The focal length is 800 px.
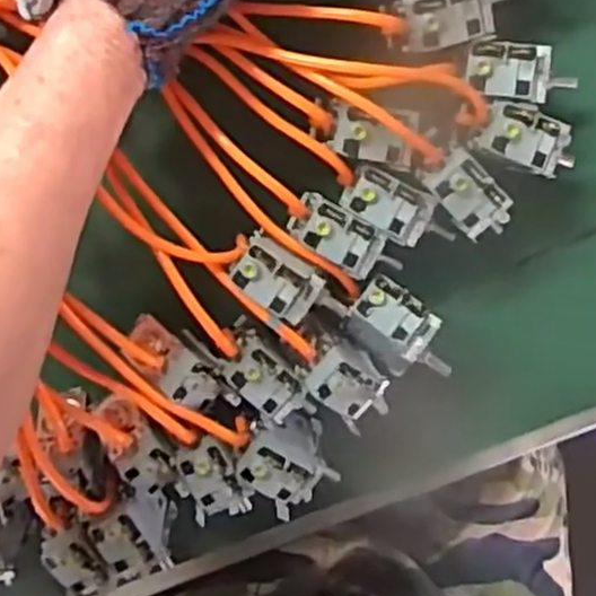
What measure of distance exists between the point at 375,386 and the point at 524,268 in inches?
4.07

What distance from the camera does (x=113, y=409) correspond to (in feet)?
1.27

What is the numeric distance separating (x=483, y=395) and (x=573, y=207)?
0.11 m

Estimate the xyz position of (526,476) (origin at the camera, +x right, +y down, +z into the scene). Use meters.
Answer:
(0.145, 0.112, 0.515)

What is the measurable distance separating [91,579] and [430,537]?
0.21m

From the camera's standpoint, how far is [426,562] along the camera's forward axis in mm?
497

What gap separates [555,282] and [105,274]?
23.0 centimetres

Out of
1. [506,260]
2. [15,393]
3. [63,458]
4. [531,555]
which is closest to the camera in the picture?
[15,393]

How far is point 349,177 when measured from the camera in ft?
1.18

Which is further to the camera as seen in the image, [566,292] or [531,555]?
[531,555]

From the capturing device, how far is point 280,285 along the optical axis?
0.35 meters

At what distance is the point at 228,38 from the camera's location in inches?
13.35

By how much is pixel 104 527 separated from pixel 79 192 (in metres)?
0.16

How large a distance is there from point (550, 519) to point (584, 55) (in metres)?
0.30

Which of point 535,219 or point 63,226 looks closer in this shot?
point 63,226

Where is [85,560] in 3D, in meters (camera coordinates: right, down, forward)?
(-0.100, 0.123, 0.385)

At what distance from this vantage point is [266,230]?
35.7 centimetres

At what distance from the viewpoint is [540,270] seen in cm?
41.0

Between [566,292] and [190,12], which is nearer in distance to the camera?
[190,12]

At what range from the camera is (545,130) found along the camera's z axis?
0.34m

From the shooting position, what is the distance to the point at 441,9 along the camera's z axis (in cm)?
32.7

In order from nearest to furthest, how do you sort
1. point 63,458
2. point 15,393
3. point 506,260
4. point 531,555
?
1. point 15,393
2. point 63,458
3. point 506,260
4. point 531,555

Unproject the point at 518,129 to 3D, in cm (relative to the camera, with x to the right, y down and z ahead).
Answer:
(9.5, -7.3, 33.8)
